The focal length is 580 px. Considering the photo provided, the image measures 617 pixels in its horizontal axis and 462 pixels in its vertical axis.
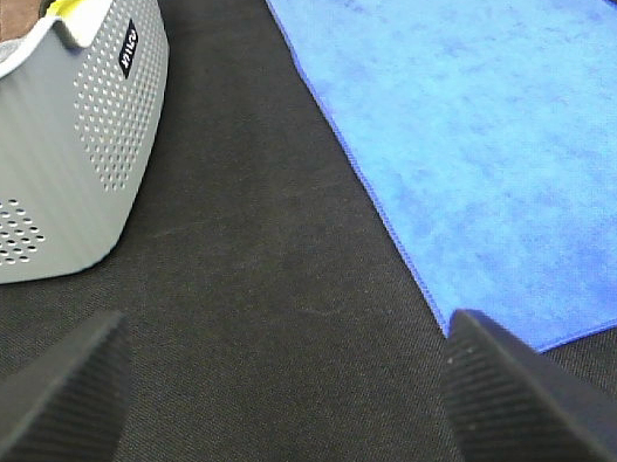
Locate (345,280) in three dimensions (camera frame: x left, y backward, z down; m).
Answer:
(-0.027, -0.429, 0.036)

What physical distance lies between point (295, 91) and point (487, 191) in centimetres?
21.2

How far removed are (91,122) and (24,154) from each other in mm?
64

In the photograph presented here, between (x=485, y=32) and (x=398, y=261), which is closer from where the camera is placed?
(x=398, y=261)

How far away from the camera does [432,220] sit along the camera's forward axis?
1.504 ft

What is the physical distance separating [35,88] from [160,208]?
177mm

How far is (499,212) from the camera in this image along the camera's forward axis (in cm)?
45.9

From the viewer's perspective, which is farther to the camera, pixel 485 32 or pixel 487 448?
pixel 485 32

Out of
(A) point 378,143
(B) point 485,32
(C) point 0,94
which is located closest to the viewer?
(C) point 0,94

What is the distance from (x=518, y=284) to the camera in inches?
16.46

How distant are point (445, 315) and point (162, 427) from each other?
201 mm

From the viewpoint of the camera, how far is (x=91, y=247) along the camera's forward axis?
42.9 cm

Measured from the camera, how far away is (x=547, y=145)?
499 millimetres

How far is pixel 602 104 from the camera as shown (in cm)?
52.5

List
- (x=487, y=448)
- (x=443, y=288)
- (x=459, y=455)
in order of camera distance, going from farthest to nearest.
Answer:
(x=443, y=288), (x=459, y=455), (x=487, y=448)

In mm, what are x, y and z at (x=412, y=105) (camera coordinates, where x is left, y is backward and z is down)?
(-98, -542, -118)

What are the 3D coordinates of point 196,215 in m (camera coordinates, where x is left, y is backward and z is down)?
(0.094, -0.477, -0.013)

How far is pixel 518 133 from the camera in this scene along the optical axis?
1.673 ft

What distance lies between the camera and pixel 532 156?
493 millimetres

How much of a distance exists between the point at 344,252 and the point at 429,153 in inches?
5.00

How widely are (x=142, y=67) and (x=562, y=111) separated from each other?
0.372m

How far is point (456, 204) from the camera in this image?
18.41 inches

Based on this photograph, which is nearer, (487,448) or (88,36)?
(487,448)
